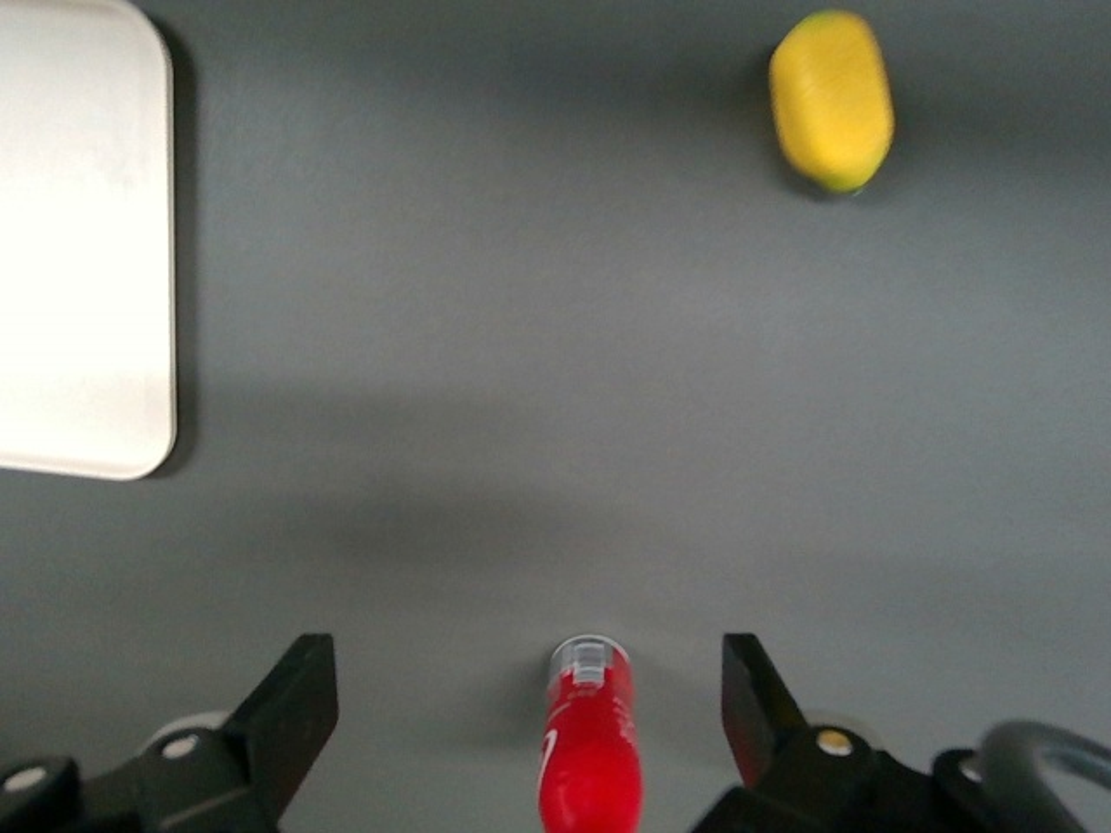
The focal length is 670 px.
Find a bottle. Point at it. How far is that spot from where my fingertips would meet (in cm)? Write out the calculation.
Where the fingertips would meet: at (521, 647), depth ≈ 15.5 cm
Bottle: at (591, 740), depth ≈ 33.4 cm
Forward = object depth - fingertip depth = 33.4 - 15.5 = 17.9 cm
Right of the fingertips ≈ 2.3 cm
Down from the fingertips ≈ 10.9 cm
Distance = √(forward² + right² + down²) = √(17.9² + 2.3² + 10.9²) = 21.1 cm
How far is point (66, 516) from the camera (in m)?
0.42
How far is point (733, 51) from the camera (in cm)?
35.7
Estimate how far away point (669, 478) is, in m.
0.41
